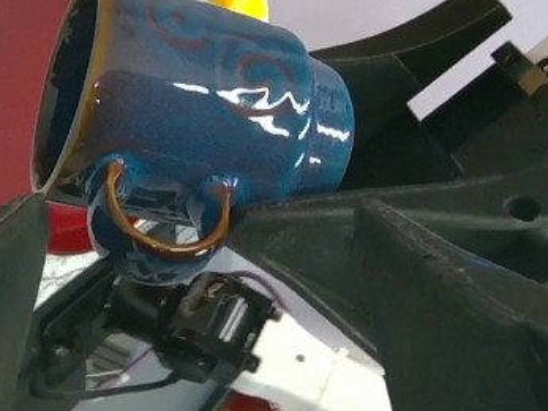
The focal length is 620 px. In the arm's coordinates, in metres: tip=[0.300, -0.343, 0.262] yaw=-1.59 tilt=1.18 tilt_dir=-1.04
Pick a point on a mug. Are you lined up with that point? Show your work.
Mug: at (185, 105)
Going straight down, the gripper lands at: (169, 201)
Error right in the image ≈ 0.006 m
Error up in the image ≈ 0.023 m
Image right, in the arm's axes = (cos(yaw), sin(yaw)) = (cos(-1.59), sin(-1.59)) = (-0.019, -1.000)
Image up, in the arm's axes = (-sin(yaw), cos(yaw)) = (1.000, -0.019)
Move = error right × image right + error up × image up = 0.006 × (-0.019, -1.000) + 0.023 × (1.000, -0.019) = (0.023, -0.006) m
Target = tip + move = (0.300, -0.343) + (0.023, -0.006) = (0.323, -0.349) m
Distance to move = √(0.023² + (-0.006)²) = 0.024 m
Lined up (within 0.02 m)? 0.024 ≥ 0.02, so no
